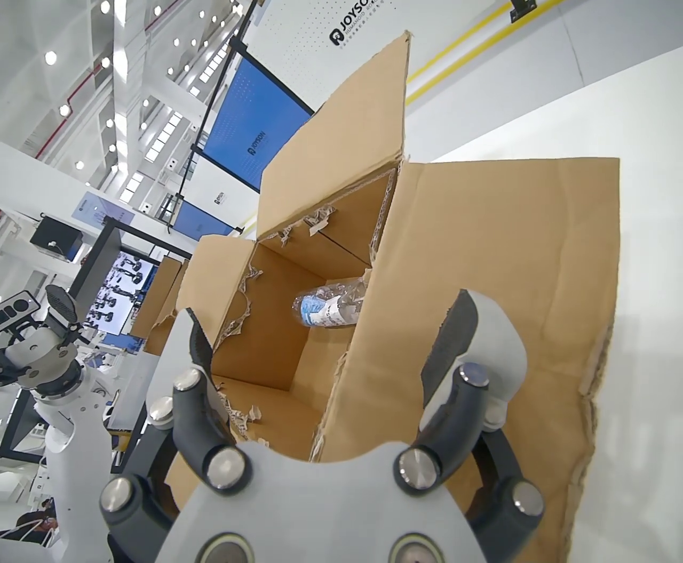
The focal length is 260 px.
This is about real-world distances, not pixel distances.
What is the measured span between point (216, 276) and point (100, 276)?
2.634ft

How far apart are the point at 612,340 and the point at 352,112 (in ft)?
0.988

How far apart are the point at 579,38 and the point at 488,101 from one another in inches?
17.04

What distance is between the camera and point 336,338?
0.430m

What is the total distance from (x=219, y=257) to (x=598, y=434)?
0.515 metres

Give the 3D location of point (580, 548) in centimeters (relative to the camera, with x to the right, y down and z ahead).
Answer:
(16.0, 17.3, 15.0)

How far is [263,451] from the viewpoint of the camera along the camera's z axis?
64mm

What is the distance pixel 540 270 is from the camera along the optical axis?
151 millimetres

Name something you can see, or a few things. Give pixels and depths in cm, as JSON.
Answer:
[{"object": "bottle", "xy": [331, 307], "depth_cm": 38.1}]

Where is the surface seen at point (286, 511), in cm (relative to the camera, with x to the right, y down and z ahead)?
(-1.1, 4.9, 5.5)

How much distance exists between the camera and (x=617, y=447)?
15.7 cm

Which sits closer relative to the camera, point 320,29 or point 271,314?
point 271,314

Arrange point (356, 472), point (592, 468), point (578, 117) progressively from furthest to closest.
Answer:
point (578, 117)
point (592, 468)
point (356, 472)

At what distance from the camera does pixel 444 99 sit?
155.0 cm

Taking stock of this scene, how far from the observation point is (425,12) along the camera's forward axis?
1421 mm

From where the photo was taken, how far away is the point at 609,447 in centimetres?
16.1

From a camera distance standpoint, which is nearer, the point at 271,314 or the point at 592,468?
the point at 592,468

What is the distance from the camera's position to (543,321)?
0.145 meters
